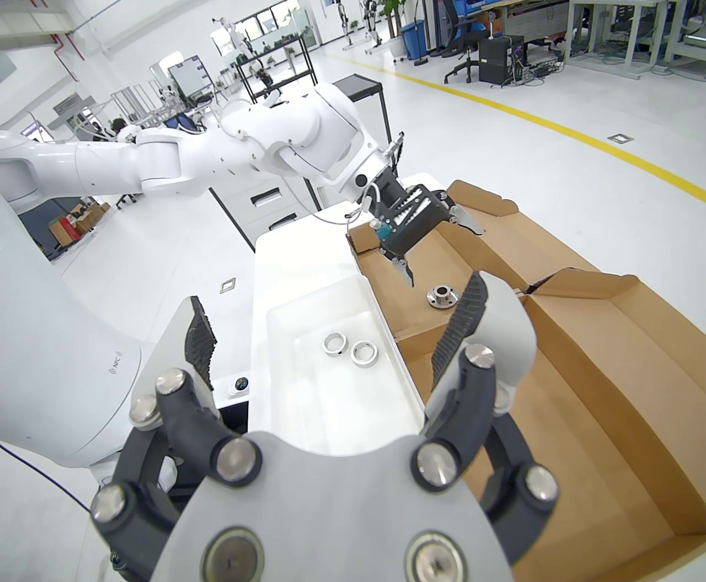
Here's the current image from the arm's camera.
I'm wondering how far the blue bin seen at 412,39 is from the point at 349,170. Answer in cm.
The direct distance between the point at 349,170 and the blue bin seen at 412,39 works out to 552 centimeters.
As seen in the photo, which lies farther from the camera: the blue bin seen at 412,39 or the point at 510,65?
Given the blue bin seen at 412,39 and the point at 510,65, the farther one from the lens is the blue bin seen at 412,39.
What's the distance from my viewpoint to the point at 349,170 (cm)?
From where the picture was taken, the point at 349,170 is about 32 centimeters away.
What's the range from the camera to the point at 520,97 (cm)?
In camera coordinates, the point at 520,97 has a depth of 251 centimeters.
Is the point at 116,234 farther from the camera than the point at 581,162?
Yes
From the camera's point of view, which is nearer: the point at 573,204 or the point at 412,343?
Of the point at 573,204 and the point at 412,343, the one in front from the camera's view is the point at 412,343.
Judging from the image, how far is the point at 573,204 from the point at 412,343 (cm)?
The direct distance between the point at 573,204 and the point at 412,343 works out to 171 centimeters.
